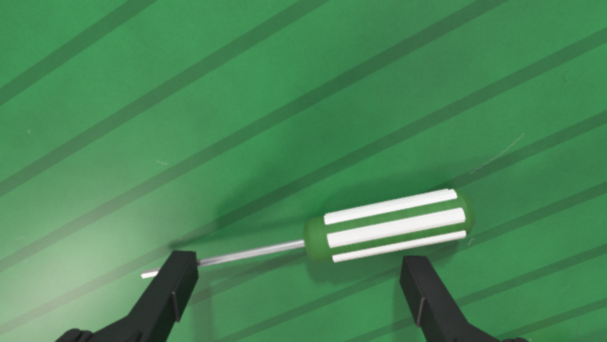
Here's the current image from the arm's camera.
### Looking at the image, how far left or right of the fingertips is the screwdriver, in inches?
Measured left/right from the fingertips, the screwdriver sits 1.1 in to the right.

### Is the separation between the spot at (563, 64) and the tool tip below 9 in? (yes/no)
Yes

### How much farther forward along the gripper's pointing direction is the spot at (386, 322) than the fingertips, in inches?
Only counting the approach direction, the spot at (386, 322) is forward of the fingertip plane by 0.4 in.

### Move the jaws to point at the spot at (386, 322): how far each way, in inches?
The lateral and vertical move bringing the gripper in line with the spot at (386, 322) is 1.7 in to the right and 1.6 in down.

### To point directly at the screwdriver, which way does the arm need to shift in the wrist camera view, upward or downward?
To point straight at the screwdriver, the robot's hand shifts in its camera picture up.

### Identify whether the spot at (179, 49) is left or right of the gripper in the image.
Relative to the gripper, the spot at (179, 49) is on the left.

### how much further forward from the gripper tips to the spot at (179, 49)
Answer in inches.
Only counting the approach direction, the spot at (179, 49) is forward of the fingertip plane by 0.6 in.

### How far should the fingers shift up or down, in the wrist frame, to be in line with the spot at (179, 49), in inches?
The up/down move of the end effector in its own frame that lines it up with the spot at (179, 49) is 3.3 in up.

